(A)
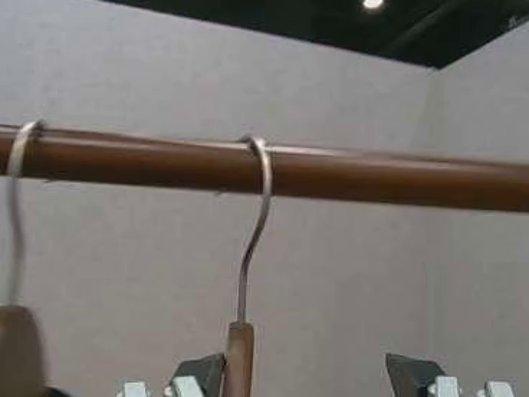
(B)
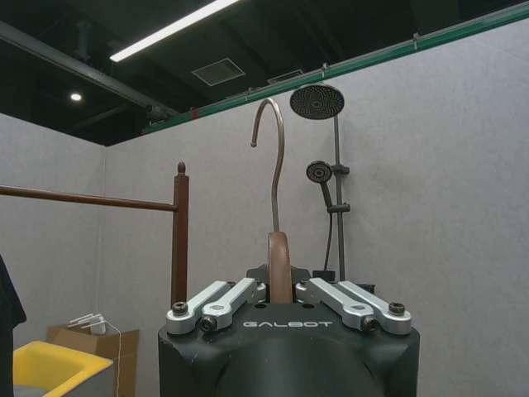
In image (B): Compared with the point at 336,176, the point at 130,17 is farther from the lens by 203 cm.
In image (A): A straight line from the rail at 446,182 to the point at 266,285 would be 97 cm long.
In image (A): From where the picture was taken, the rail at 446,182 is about 25 cm away.
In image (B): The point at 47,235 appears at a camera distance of 229 cm.
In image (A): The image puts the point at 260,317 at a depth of 118 cm.
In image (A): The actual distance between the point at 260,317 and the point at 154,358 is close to 23 cm.
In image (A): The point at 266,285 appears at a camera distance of 120 cm.
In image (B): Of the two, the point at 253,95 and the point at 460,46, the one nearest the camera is the point at 460,46.
